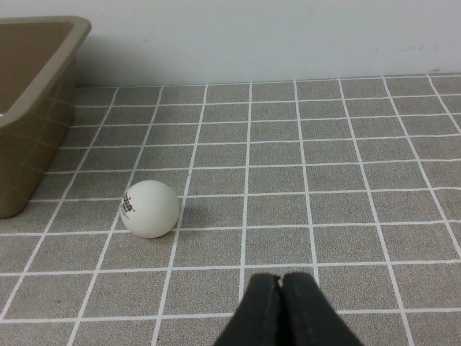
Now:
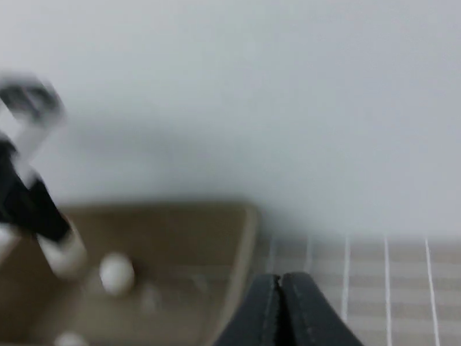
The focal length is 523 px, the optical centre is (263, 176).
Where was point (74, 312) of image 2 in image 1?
out of view
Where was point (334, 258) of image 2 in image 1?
[189, 102]
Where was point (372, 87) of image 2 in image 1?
out of view
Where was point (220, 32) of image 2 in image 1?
out of view
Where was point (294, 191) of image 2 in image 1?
[134, 5]
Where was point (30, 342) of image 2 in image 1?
out of view
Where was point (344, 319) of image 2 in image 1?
[197, 152]
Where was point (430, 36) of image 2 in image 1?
out of view
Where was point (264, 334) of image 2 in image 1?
on the gripper
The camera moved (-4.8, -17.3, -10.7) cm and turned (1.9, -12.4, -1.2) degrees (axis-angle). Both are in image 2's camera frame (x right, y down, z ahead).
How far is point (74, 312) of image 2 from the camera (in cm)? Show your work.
Match in image 1: out of view, so can't triangulate
Depth ≈ 68.1 cm
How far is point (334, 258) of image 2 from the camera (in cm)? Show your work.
Match in image 1: (189, 102)
Lens distortion: small
Without the rotation = (189, 102) rotated by (-1.9, 12.4, 1.2) degrees = (304, 120)
Shift in y = 120 − 258 = -138 px
Pixels from centre = 120 − 176 = -56 px
Depth = (focal length × move down − pixels from centre × move ahead) / shift = (523 × (-17.3) − (-56) × (-10.7)) / (-138) = (-9047.9 − 599.2) / (-138) = -9647.1 / (-138) = 69.9 cm
